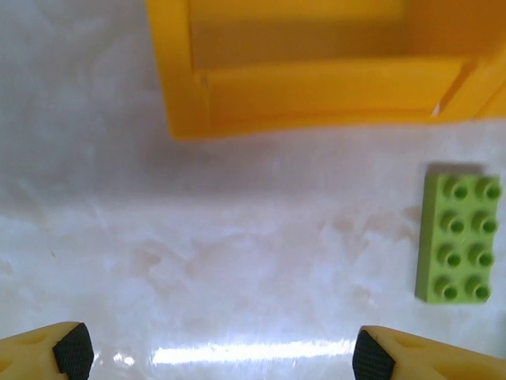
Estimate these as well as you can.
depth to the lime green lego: 16 cm
